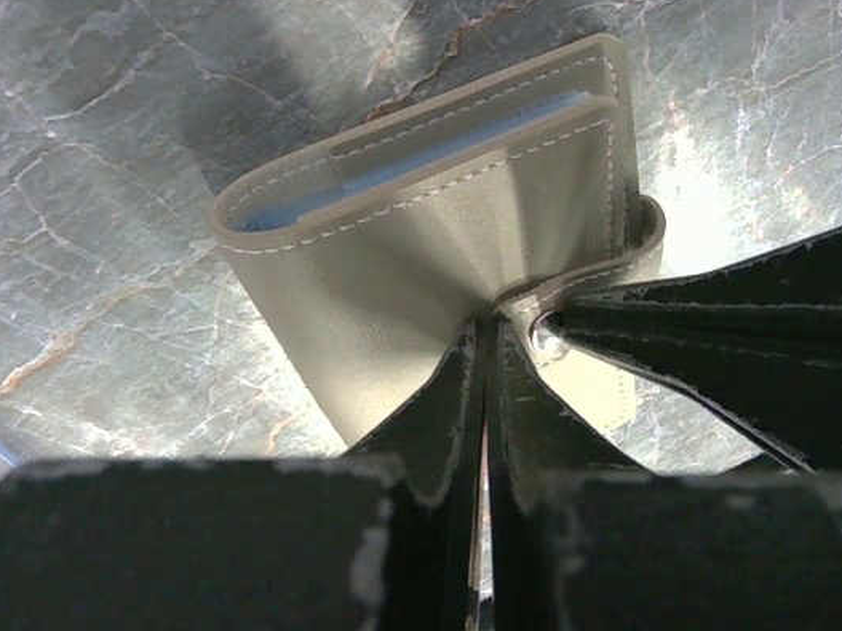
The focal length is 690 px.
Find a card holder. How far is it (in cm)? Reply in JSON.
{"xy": [460, 211], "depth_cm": 12.7}
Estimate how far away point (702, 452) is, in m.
0.27
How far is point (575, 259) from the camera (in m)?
0.15
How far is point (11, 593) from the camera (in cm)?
2.9
